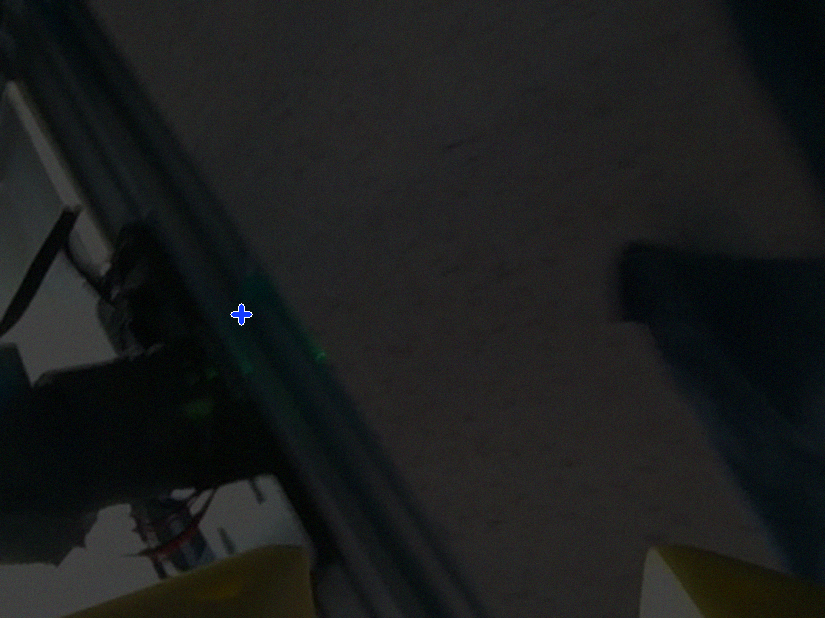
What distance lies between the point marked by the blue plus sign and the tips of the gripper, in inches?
11.6
